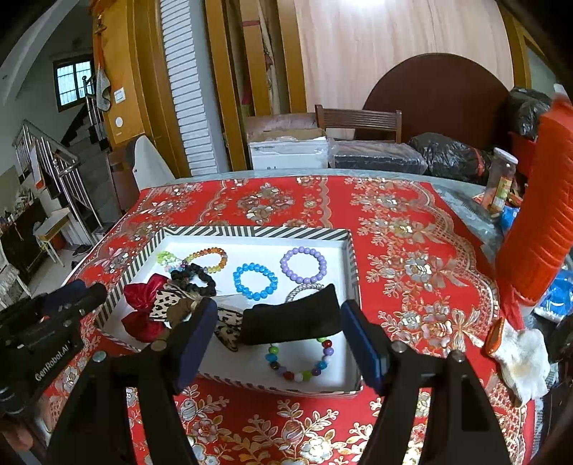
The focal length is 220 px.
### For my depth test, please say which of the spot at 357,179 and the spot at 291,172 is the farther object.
The spot at 291,172

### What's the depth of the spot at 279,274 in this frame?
About 30.5 centimetres

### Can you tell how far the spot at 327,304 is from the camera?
About 21.1 centimetres

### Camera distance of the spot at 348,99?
About 90.3 centimetres

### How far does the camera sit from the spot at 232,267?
About 32.4 centimetres

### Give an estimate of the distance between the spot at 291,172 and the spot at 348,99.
About 69.4 centimetres

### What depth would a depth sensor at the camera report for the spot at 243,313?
About 23.8 centimetres

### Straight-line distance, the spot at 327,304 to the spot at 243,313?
About 9.5 centimetres

